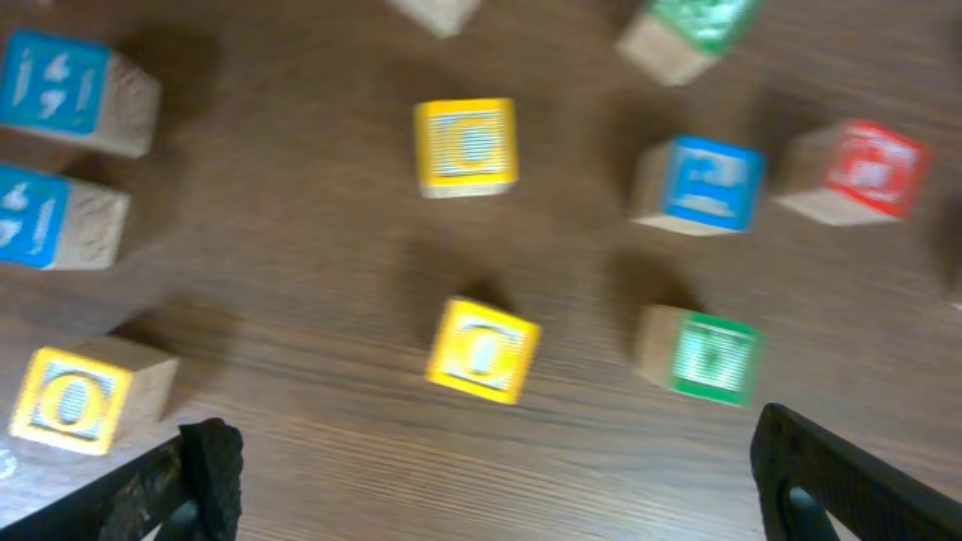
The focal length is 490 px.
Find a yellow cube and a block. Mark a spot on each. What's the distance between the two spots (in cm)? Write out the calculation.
Yellow cube: pixel (466, 126), depth ≈ 17.2 cm
Block: pixel (78, 96), depth ≈ 16.2 cm
Difference in the image plane ≈ 13.0 cm
Depth difference = 17.2 - 16.2 = 1.0 cm
Straight-line distance = √(difference in the image plane² + depth difference²) = √(13.0² + 1.0²) = 13.0 cm
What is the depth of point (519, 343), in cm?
17.4
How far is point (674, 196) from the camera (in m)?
0.178
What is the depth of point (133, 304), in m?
0.193
